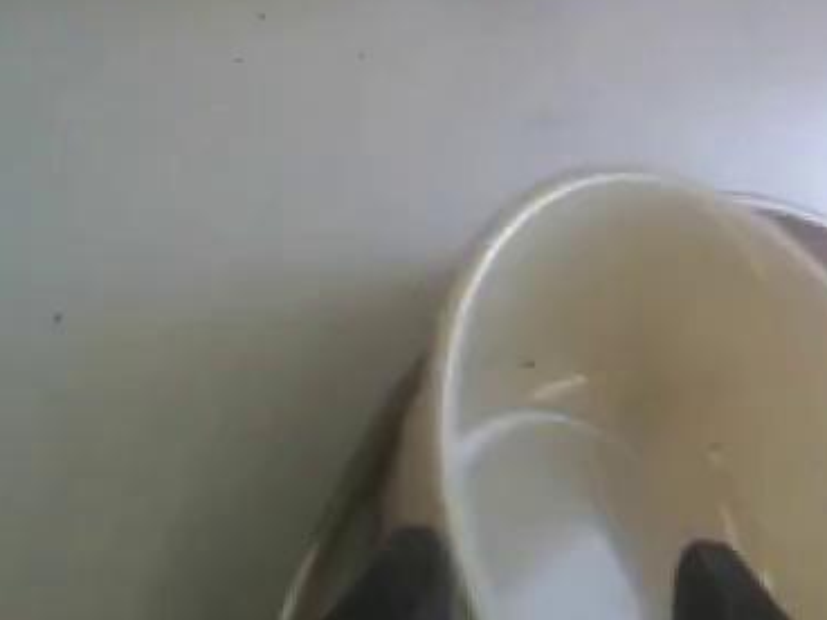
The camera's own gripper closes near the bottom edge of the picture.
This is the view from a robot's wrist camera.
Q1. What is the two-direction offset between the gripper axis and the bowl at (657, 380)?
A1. 2.1 centimeters right, 2.0 centimeters down

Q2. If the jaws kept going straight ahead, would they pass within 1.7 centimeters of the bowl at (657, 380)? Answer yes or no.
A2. no

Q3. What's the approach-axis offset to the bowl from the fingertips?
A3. 11.2 centimeters

